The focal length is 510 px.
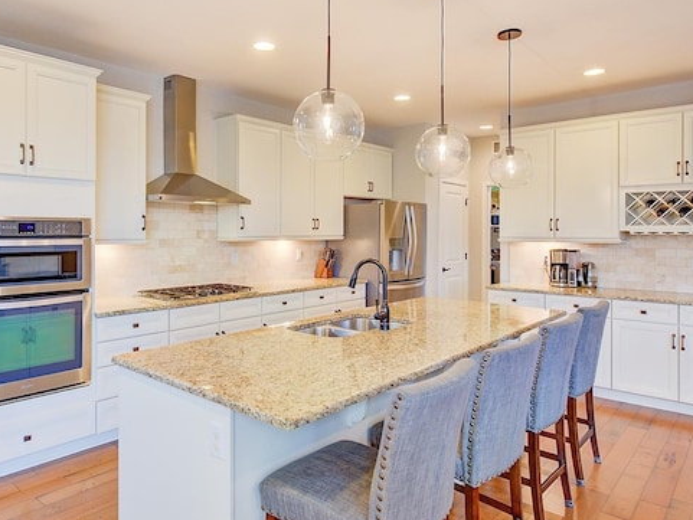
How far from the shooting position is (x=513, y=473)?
224 cm

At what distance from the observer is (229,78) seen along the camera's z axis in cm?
412

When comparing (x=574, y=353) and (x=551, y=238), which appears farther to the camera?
(x=551, y=238)

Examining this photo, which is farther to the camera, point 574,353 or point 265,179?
point 265,179

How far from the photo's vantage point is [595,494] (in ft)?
9.39

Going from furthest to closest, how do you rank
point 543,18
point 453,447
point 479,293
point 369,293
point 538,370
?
point 479,293 → point 369,293 → point 543,18 → point 538,370 → point 453,447

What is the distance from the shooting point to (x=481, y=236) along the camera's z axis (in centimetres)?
695

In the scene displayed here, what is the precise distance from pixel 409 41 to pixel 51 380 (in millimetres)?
3096

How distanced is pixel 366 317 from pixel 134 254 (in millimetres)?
2040

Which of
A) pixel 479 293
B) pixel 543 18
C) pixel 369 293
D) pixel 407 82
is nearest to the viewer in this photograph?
pixel 543 18

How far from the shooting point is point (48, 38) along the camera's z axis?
3145mm

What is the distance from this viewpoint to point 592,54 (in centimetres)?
371

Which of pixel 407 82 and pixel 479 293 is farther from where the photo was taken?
pixel 479 293

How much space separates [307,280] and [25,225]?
2934 mm

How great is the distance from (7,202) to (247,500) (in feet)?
7.23

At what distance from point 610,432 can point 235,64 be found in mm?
3764

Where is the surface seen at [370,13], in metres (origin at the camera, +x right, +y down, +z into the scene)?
(0.14, -1.42, 2.94)

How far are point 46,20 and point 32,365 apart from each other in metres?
2.04

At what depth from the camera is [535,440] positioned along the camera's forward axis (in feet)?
8.09

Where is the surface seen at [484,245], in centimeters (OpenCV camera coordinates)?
(182, -20, 695)

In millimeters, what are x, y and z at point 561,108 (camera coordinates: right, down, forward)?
(2077, -1478, 5126)

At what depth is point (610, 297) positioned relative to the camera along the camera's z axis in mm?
4377

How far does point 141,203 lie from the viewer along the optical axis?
3659 millimetres
